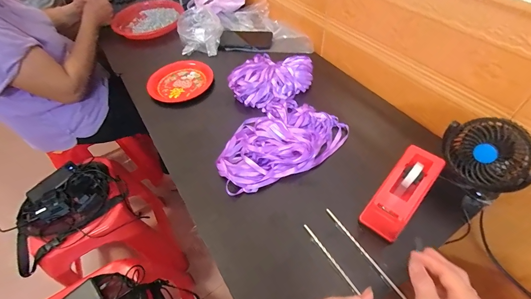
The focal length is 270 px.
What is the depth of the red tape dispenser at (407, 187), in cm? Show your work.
Edges: (428, 151), (374, 232)
Physical span ~ 15.6 cm
Span in pixels = sqrt((428 - 374)**2 + (232 - 151)**2) = 97 px
Depth = focal length * physical span / span in pixels = 270 * 15.6 / 97 = 43.4 cm
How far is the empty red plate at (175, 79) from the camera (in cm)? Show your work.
Edges: (147, 91), (212, 70)
Physical span ~ 18.5 cm
Span in pixels = sqrt((212 - 147)**2 + (91 - 70)**2) = 68 px
Depth = focal length * physical span / span in pixels = 270 * 18.5 / 68 = 73.5 cm
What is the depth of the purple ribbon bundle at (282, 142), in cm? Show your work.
Edges: (220, 176), (345, 124)
Physical span ~ 27.4 cm
Span in pixels = sqrt((345 - 220)**2 + (176 - 124)**2) = 135 px
Depth = focal length * physical span / span in pixels = 270 * 27.4 / 135 = 54.8 cm
